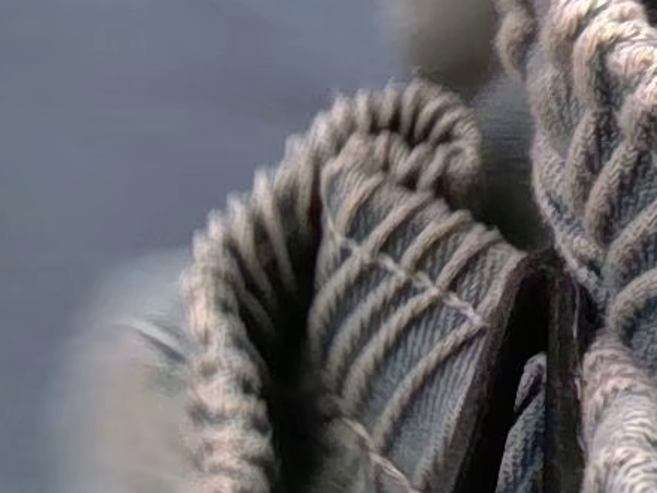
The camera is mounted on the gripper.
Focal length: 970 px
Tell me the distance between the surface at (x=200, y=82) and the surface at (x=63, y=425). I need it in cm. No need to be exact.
10 centimeters
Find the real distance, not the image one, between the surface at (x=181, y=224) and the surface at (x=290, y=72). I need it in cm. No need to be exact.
5 centimeters
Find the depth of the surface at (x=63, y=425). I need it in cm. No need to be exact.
27 centimeters
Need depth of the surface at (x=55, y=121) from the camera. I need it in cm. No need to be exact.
30 centimeters
